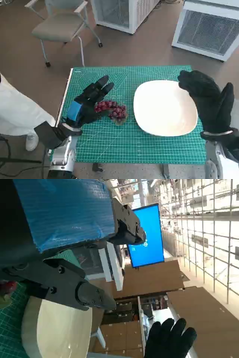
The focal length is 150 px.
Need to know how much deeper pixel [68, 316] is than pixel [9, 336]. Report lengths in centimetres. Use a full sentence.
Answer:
Subtracting the depth of pixel [9, 336] from that of pixel [68, 316] gives 19.0 centimeters.
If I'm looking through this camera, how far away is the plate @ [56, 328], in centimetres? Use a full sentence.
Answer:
In camera coordinates, the plate @ [56, 328] has a depth of 35.7 centimeters.
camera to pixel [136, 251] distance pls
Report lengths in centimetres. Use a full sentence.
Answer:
From where the picture was taken, pixel [136, 251] is about 154.9 centimeters away.
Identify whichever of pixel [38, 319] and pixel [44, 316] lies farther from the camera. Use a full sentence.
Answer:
In this photo, of pixel [38, 319] and pixel [44, 316], the more distant one is pixel [44, 316].
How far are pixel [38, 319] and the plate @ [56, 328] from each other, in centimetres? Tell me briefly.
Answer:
Straight-line distance, pixel [38, 319] to the plate @ [56, 328]: 12.6 centimeters.
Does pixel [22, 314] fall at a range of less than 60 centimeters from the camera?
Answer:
yep
